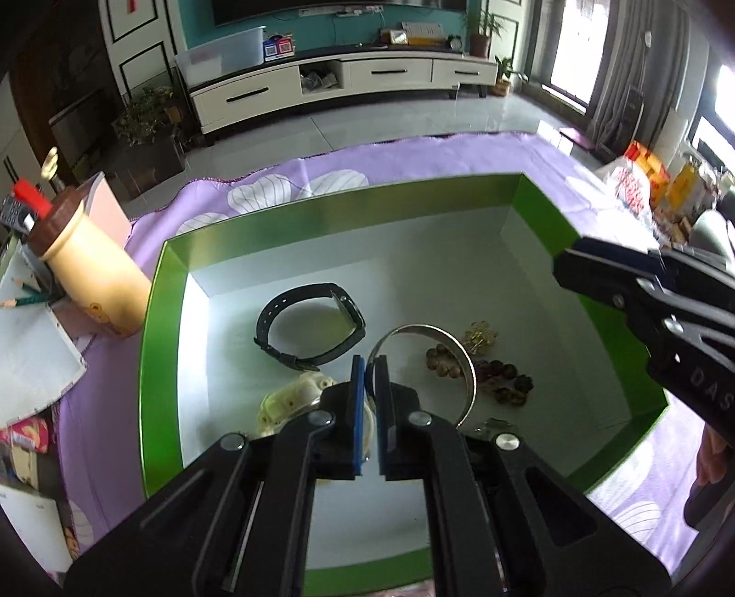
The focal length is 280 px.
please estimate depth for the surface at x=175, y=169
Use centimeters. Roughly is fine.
114
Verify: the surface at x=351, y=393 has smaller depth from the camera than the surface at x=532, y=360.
yes
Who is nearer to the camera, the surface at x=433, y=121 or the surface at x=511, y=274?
surface at x=511, y=274
